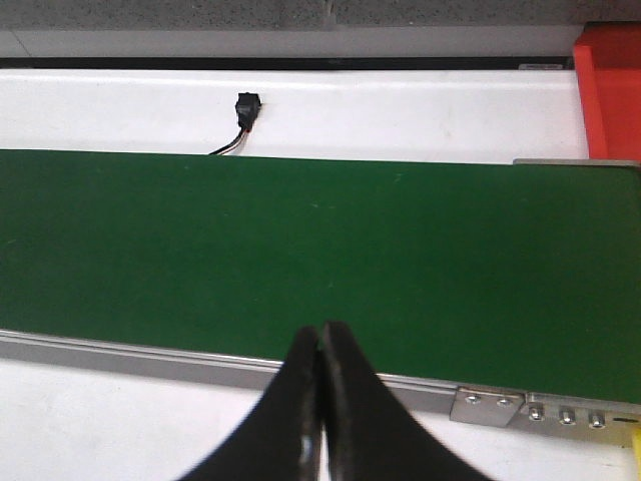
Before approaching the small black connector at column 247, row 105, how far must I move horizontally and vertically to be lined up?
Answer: 7.3 centimeters to the left; 1.5 centimeters up
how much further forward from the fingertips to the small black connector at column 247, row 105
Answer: about 39.0 centimeters
